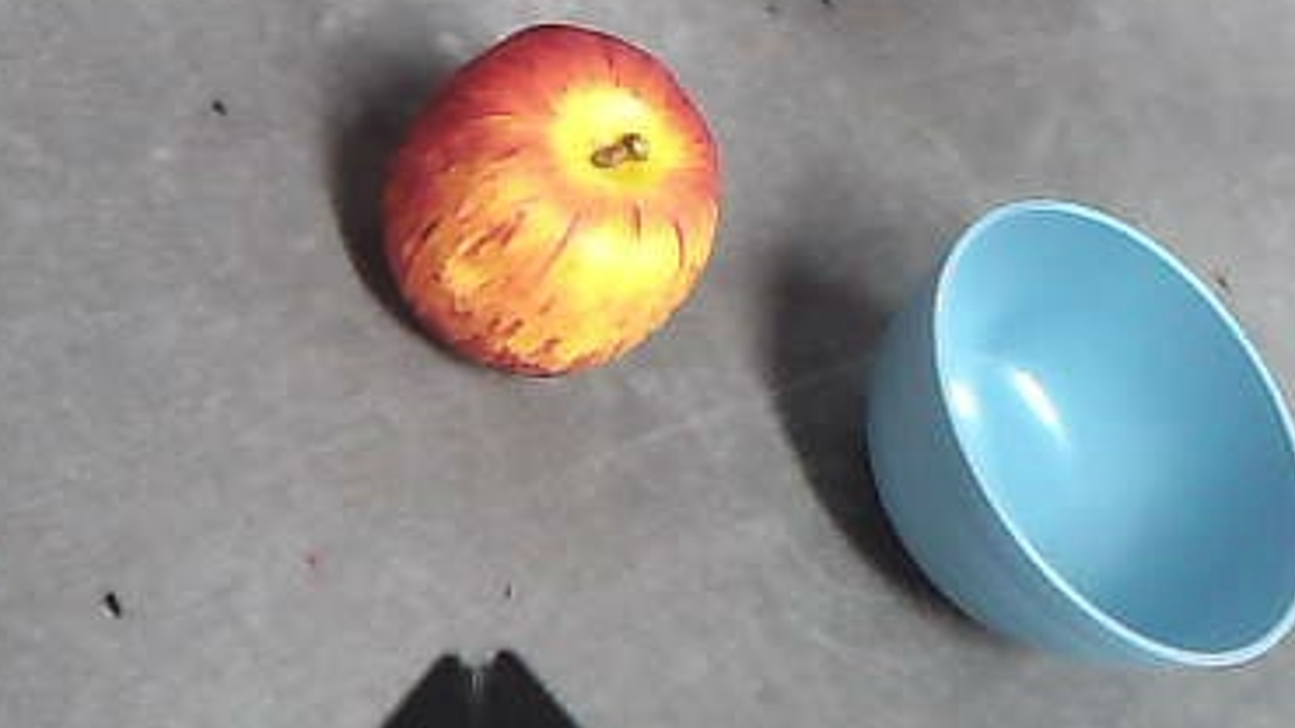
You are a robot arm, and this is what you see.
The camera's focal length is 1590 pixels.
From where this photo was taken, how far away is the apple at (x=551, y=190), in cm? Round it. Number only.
33

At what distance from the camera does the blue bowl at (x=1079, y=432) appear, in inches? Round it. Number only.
17

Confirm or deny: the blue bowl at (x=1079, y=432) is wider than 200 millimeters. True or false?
False

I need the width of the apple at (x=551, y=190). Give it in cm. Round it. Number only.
8

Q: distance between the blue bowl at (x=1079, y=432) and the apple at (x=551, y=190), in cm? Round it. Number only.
20

